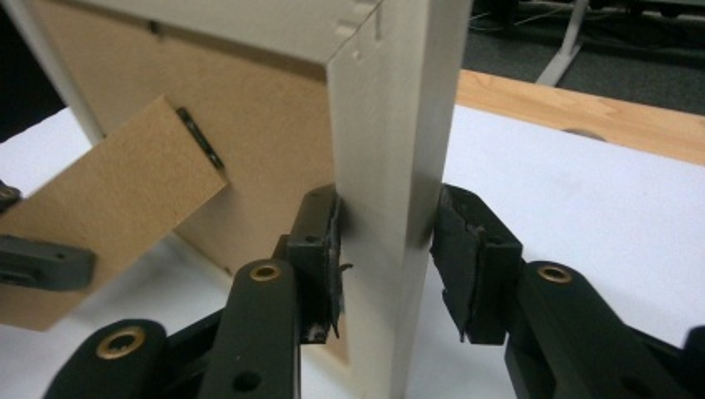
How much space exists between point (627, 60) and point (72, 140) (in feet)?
6.117

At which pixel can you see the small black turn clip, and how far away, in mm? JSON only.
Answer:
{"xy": [200, 138], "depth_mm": 176}

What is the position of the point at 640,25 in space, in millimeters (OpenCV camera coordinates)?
(1251, -750, 1554)

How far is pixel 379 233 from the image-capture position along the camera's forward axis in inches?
3.65

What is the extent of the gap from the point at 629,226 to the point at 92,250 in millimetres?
328

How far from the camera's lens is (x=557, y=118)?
1.162 ft

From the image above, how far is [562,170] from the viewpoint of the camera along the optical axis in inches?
11.16

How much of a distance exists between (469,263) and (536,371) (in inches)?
0.91

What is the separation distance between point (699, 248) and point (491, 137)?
6.25 inches

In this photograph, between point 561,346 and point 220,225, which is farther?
point 220,225

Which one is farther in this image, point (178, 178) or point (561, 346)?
point (178, 178)

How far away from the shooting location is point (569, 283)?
0.213 feet

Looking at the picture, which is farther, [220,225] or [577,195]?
[577,195]

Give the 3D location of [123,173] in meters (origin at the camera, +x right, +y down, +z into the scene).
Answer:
(-0.114, -0.013, 0.179)

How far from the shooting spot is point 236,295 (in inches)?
2.48

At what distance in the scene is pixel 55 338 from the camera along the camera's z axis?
0.788 feet

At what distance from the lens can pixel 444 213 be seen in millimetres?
93

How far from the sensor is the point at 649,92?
1.323 m
